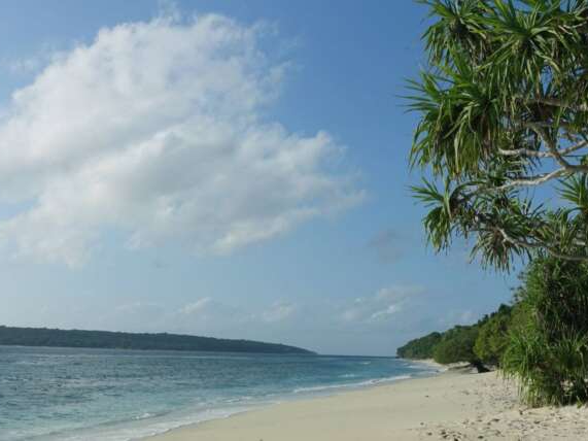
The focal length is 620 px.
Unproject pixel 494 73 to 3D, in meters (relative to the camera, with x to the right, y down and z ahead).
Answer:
(1.84, -1.35, 5.70)

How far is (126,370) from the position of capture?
60.0 meters

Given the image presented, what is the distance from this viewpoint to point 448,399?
55.6 ft

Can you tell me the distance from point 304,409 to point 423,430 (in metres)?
8.45

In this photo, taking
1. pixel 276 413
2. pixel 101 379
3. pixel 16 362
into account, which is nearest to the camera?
pixel 276 413

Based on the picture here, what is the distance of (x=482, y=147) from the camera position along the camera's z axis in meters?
6.08

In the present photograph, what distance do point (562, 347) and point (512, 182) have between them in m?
6.01

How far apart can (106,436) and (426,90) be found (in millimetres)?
11780

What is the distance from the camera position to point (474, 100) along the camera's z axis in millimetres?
6016

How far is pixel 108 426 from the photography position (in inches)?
685

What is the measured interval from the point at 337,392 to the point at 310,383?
13.4 m

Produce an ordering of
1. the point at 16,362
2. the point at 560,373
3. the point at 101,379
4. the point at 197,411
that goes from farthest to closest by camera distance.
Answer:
the point at 16,362
the point at 101,379
the point at 197,411
the point at 560,373

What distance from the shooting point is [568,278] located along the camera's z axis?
13.0 meters

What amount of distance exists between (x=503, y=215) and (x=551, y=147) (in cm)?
249

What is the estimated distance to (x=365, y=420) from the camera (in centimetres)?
1340

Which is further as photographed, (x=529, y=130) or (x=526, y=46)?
(x=529, y=130)

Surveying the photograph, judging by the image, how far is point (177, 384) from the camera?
39.3 meters

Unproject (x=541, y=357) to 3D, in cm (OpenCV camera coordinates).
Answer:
(467, 258, 1175)

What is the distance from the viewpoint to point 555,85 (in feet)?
18.9

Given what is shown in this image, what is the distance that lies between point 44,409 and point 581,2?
22909mm

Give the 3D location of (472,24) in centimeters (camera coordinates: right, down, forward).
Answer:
(204, -225, 713)

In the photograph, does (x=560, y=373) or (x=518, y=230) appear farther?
(x=560, y=373)

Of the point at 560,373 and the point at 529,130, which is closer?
the point at 529,130
